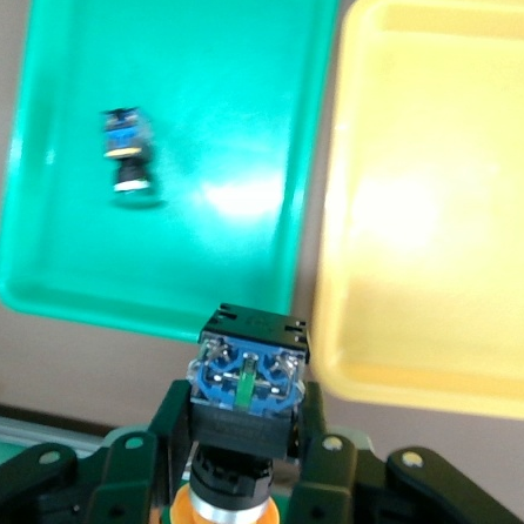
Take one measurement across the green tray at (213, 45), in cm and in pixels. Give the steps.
Actual size ≈ 25.2 cm
Opposite edges: (16, 114), (310, 158)
Size in the image = √((310 − 16)² + (158 − 114)²) = 297 px
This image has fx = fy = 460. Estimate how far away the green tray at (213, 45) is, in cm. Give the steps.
Distance from the camera = focal length × actual size ÷ size in the image = 460 × 25.2 ÷ 297 = 39.0 cm
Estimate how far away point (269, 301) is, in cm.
39.0
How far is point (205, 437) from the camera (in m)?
0.14
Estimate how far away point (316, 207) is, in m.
0.39
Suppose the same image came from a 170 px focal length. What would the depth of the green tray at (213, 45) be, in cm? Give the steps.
Distance from the camera = focal length × actual size ÷ size in the image = 170 × 25.2 ÷ 297 = 14.4 cm
